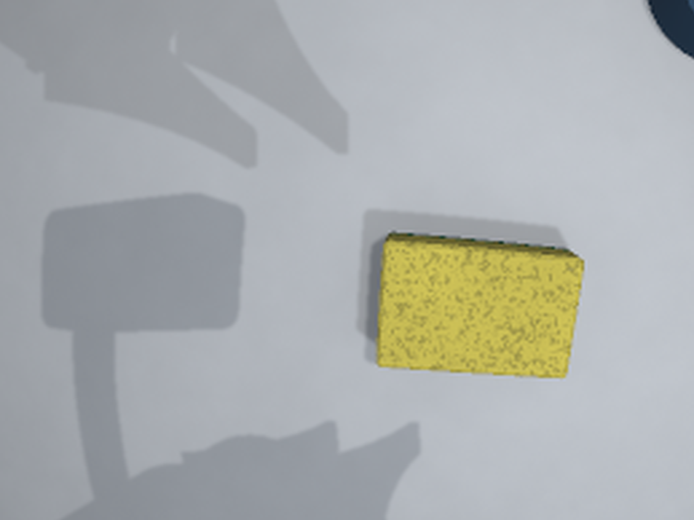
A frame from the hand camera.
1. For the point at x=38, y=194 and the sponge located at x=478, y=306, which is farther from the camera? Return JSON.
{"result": "point at x=38, y=194"}
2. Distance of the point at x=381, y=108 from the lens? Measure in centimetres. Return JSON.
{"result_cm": 32.1}
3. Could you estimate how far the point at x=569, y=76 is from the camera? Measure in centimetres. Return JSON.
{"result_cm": 30.4}
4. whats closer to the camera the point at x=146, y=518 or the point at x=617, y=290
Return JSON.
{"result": "point at x=617, y=290"}
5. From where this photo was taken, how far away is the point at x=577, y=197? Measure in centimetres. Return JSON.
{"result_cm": 31.6}
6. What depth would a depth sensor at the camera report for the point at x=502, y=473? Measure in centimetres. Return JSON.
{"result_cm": 35.3}
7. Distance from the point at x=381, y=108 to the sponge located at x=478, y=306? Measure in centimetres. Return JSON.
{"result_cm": 12.1}
